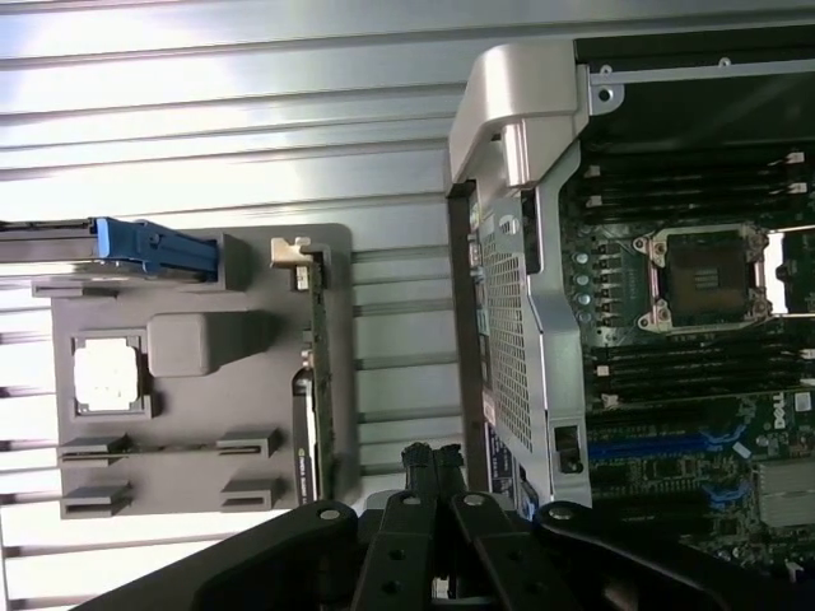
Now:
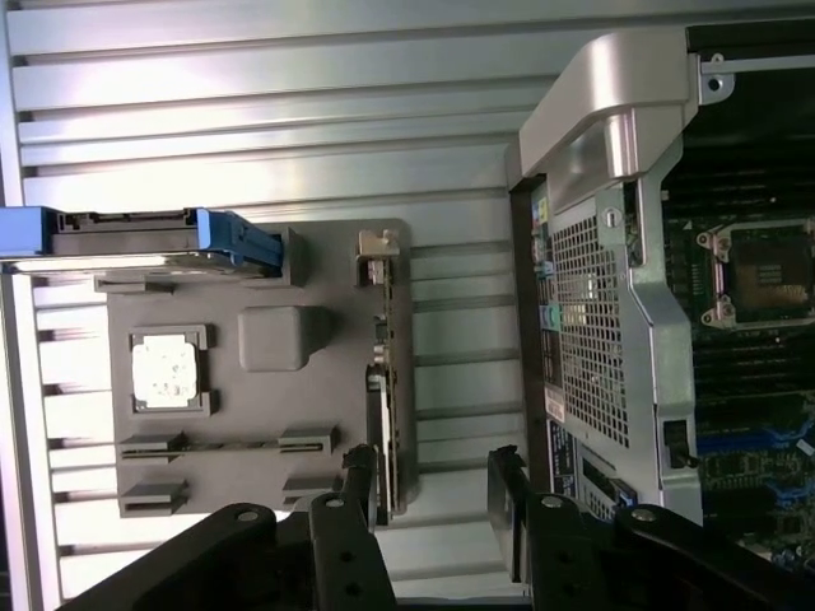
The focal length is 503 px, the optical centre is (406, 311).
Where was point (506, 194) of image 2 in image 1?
[444, 199]
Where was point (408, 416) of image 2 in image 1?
[347, 419]
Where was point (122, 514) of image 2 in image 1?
[63, 516]
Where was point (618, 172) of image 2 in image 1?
[513, 181]
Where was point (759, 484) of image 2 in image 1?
[696, 487]
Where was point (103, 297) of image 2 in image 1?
[48, 301]
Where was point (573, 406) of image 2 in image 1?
[499, 410]
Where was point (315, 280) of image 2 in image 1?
[257, 285]
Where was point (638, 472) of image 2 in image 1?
[539, 476]
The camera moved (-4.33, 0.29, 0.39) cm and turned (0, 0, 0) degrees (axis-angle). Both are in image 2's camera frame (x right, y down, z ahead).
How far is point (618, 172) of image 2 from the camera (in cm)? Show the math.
In image 1: (513, 181)
Lens distortion: small
Corrected for the turn = (513, 181) rotated by (0, 0, 0) degrees = (513, 181)
Disparity in x = 513 - 618 = -105 px
Pixels from centre = 513 - 406 = 107 px
Depth = (focal length * move right - pixels from centre * move ahead) / disparity = (503 * (-4.33) - 107 * 0.39) / (-105) = (-2177.99 - 41.73) / (-105) = -2219.72 / (-105) = 21.1 cm
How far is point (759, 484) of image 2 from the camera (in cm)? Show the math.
In image 1: (696, 487)
Lens distortion: small
Corrected for the turn = (696, 487) rotated by (0, 0, 0) degrees = (696, 487)
Disparity in x = 696 - 759 = -63 px
Pixels from centre = 696 - 406 = 290 px
Depth = (focal length * move right - pixels from centre * move ahead) / disparity = (503 * (-4.33) - 290 * 0.39) / (-63) = (-2177.99 - 113.1) / (-63) = -2291.09 / (-63) = 36.4 cm
